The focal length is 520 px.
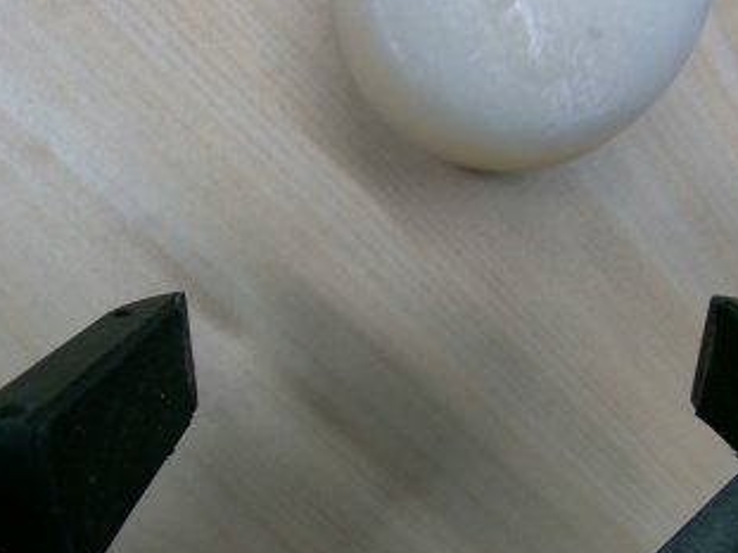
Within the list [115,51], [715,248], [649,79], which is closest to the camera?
[649,79]

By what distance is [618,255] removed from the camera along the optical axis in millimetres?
128

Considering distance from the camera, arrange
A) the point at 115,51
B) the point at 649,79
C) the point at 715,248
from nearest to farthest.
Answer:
the point at 649,79 → the point at 115,51 → the point at 715,248

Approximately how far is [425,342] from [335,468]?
4.1 centimetres

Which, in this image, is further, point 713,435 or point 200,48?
point 713,435

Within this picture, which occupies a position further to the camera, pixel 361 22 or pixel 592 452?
pixel 592 452

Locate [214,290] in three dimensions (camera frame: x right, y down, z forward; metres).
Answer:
(-0.036, 0.003, 0.122)

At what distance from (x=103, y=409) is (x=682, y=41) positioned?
4.14 inches

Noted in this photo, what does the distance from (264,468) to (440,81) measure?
0.10 meters

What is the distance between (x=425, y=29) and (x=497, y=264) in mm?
62

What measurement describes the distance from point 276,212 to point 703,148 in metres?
0.11

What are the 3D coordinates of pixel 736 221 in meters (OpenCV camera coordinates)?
(0.097, -0.014, 0.129)

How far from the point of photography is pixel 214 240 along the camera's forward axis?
12.0 centimetres

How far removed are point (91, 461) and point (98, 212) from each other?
0.07 metres

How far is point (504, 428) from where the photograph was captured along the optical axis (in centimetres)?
13.6

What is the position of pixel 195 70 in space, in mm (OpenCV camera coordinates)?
(-37, -44, 112)

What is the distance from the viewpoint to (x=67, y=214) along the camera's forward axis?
116 millimetres

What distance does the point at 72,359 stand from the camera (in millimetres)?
67

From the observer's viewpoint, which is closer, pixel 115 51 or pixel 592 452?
pixel 115 51

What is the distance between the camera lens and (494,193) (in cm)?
12.3

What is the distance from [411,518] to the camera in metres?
0.14

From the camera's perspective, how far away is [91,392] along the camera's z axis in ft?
0.21

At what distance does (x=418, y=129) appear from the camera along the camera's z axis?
0.09m
